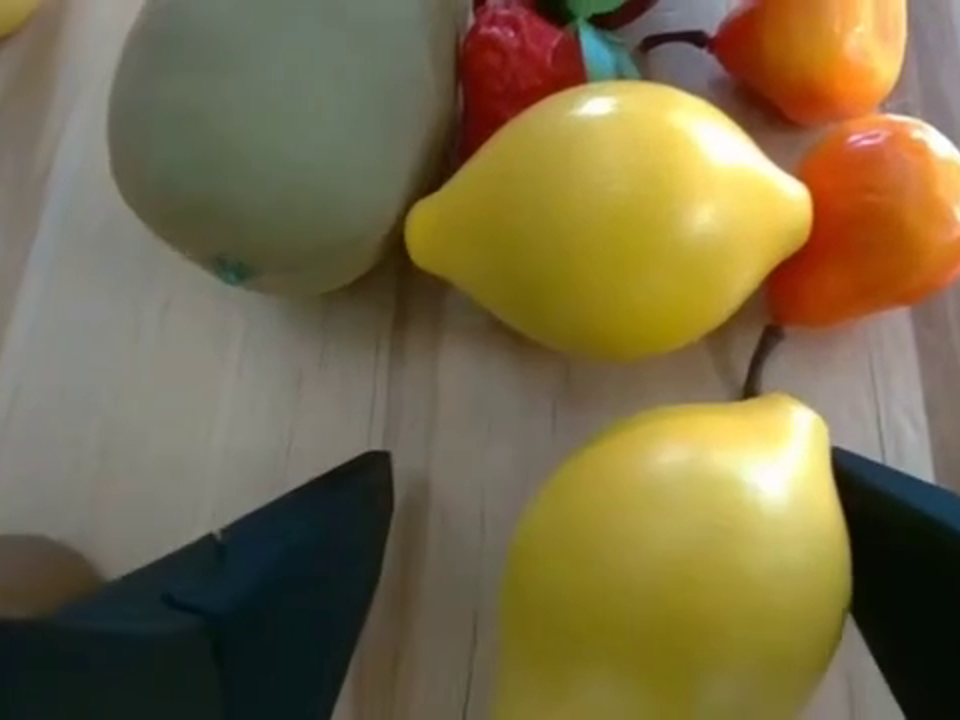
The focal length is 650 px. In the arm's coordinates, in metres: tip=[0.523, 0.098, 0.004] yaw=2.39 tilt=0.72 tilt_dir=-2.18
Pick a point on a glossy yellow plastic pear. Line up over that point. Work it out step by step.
Glossy yellow plastic pear: pixel (679, 551)
Where the gripper would land: (612, 468)
Gap right in the picture ≈ 0.008 m
Gap up in the picture ≈ -0.016 m
Picture right, in the arm's axes = (cos(yaw), sin(yaw)) = (cos(2.39), sin(2.39)) = (-0.731, 0.683)
Picture up, in the arm's axes = (-sin(yaw), cos(yaw)) = (-0.683, -0.731)
Move = gap right · picture right + gap up · picture up = 0.008 · (-0.731, 0.683) + (-0.016) · (-0.683, -0.731) = (0.005, 0.017) m
Goal = tip + move = (0.523, 0.098) + (0.005, 0.017) = (0.528, 0.115) m
Distance to move = √(0.005² + 0.017²) = 0.018 m
Lined up to begin with (within 0.02 m)? 0.018 < 0.02, so yes
